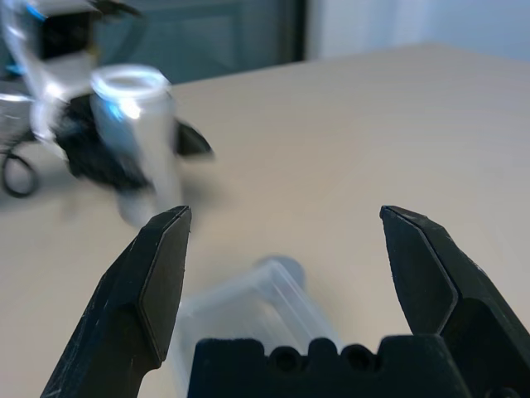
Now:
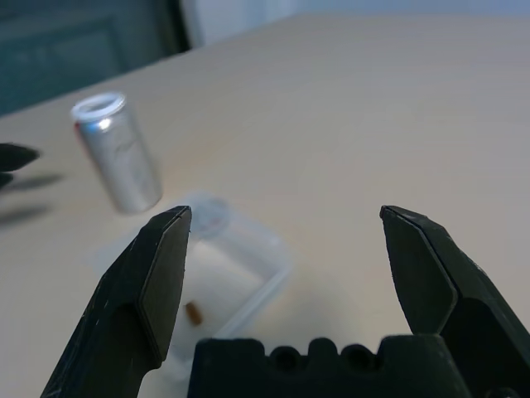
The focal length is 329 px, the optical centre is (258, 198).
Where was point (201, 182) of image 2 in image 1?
[270, 235]
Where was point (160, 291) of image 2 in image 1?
on the gripper
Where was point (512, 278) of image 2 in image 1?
out of view
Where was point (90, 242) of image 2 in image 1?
hidden
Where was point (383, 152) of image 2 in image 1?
[489, 269]
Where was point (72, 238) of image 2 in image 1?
hidden
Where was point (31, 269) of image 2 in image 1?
[89, 285]
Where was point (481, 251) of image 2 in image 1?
out of view
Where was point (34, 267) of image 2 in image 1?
[91, 283]
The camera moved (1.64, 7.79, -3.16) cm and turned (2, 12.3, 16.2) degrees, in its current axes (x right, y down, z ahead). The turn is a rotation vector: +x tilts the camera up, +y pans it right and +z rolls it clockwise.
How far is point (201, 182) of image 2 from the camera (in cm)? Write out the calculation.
In image 1: (270, 235)
Lens distortion: small
With the camera's turn undone = (270, 235) rotated by (-2, -12.3, -16.2) degrees = (211, 252)
Shift in y = 252 - 182 = 70 px
Pixels from centre = 252 - 198 = 54 px
Depth = (focal length * move down - pixels from centre * move ahead) / shift = (329 * 7.79 - 54 * (-3.16)) / 70 = (2562.91 - (-170.64)) / 70 = 2733.55 / 70 = 39.1 cm
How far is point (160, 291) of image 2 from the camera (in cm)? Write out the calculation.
In image 1: it moves with the camera, so can't triangulate
Depth: about 9.0 cm
